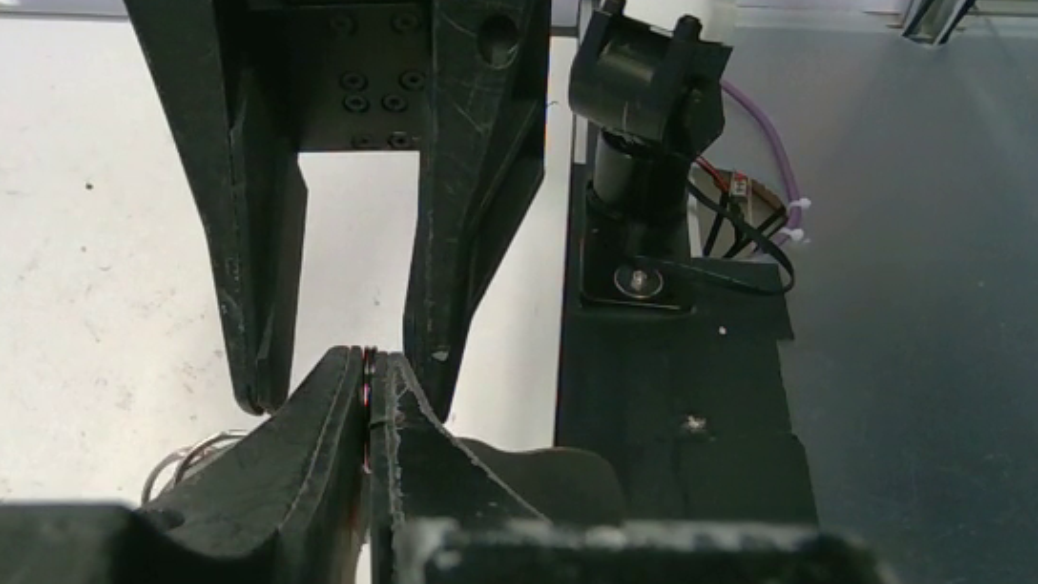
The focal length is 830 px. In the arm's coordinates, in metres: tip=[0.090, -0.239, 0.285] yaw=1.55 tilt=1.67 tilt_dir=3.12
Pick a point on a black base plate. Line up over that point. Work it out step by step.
Black base plate: at (672, 357)
Where the gripper would land: below the picture
Offset right in the picture ≈ 0.152 m
Offset up in the picture ≈ 0.218 m
Picture right, in the arm's axes = (cos(yaw), sin(yaw)) = (cos(1.55), sin(1.55)) = (0.021, 1.000)
Picture up, in the arm's axes = (-sin(yaw), cos(yaw)) = (-1.000, 0.021)
Move = offset right · picture right + offset up · picture up = 0.152 · (0.021, 1.000) + 0.218 · (-1.000, 0.021) = (-0.215, 0.157) m
New position = tip + move = (0.090, -0.239) + (-0.215, 0.157) = (-0.125, -0.082) m
Distance to move = √((-0.215)² + 0.157²) = 0.266 m
Lined up before moving (within 0.02 m)? 0.266 ≥ 0.02, so no
